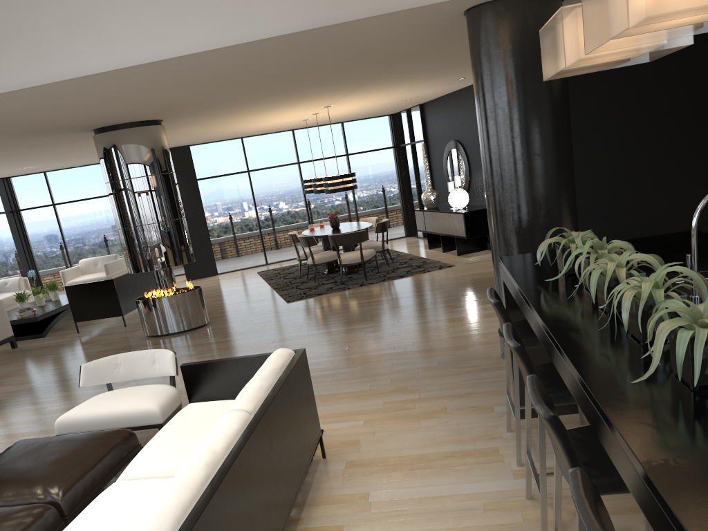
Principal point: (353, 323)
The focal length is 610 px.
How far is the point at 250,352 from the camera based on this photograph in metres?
6.69

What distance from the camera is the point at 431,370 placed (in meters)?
5.21

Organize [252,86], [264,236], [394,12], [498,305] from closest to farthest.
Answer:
1. [498,305]
2. [394,12]
3. [252,86]
4. [264,236]

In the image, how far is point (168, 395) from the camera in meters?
4.38

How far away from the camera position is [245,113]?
28.2 feet

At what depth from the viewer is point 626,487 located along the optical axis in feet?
6.11

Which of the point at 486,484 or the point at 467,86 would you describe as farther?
the point at 467,86

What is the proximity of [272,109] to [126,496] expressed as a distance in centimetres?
709

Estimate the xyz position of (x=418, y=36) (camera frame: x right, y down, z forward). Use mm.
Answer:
(548, -2439, 5174)

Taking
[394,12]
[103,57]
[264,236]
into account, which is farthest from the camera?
[264,236]

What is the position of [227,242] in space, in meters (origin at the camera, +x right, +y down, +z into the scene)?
(-2.73, -1.76, 13.18)

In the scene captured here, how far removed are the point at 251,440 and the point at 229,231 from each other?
11.1 m

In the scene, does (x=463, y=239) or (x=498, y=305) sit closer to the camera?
(x=498, y=305)

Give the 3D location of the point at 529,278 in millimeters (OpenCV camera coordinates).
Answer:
(909, -232, 3152)

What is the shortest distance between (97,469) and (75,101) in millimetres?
3675

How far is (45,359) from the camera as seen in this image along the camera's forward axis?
8.01m

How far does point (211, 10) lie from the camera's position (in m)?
4.30

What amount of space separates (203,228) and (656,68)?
346 inches

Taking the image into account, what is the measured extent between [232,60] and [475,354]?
3.18 m

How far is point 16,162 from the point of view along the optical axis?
10.0 meters

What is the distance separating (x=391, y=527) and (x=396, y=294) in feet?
17.9

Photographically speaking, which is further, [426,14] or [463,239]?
[463,239]

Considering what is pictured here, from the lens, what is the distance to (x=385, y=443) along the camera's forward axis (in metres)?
4.00
